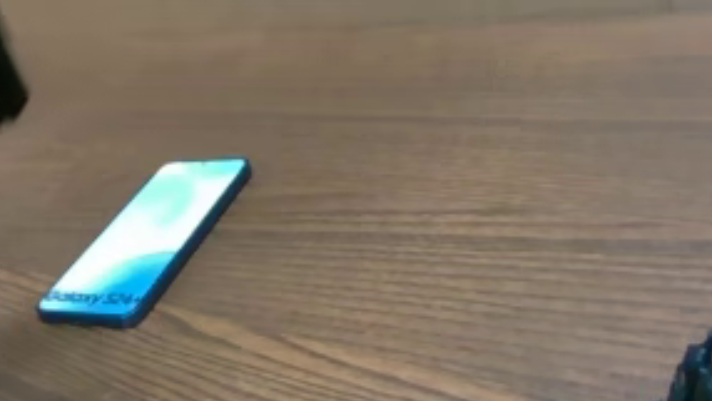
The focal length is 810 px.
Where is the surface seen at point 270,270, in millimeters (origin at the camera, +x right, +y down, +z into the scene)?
(-49, 38, 454)

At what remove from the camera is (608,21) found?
61.4 cm

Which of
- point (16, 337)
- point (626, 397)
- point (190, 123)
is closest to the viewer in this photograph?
point (626, 397)

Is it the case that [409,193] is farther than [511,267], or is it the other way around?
[409,193]

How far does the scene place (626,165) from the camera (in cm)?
45.6

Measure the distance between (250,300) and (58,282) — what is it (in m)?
0.130

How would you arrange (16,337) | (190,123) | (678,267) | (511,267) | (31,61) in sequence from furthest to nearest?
(31,61)
(190,123)
(16,337)
(511,267)
(678,267)

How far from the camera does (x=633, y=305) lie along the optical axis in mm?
368

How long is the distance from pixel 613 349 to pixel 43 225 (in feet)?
1.295

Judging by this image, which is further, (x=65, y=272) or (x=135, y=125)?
(x=135, y=125)

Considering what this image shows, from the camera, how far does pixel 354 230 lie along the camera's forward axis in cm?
46.7

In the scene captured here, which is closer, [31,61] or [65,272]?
[65,272]

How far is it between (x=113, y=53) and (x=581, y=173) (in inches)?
23.31

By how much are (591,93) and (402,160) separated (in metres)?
0.130

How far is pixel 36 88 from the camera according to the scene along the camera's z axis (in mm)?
843

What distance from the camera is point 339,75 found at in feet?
2.154

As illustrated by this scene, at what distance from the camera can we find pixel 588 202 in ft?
1.430

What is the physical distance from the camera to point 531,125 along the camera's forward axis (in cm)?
51.6

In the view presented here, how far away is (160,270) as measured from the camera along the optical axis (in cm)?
46.2

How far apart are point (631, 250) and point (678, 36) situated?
234 millimetres

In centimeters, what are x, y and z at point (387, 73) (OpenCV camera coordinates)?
(2.3, -10.1, 63.8)

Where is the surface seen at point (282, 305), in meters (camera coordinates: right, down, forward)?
(-0.039, 0.053, 0.426)

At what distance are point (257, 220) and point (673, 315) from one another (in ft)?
0.792
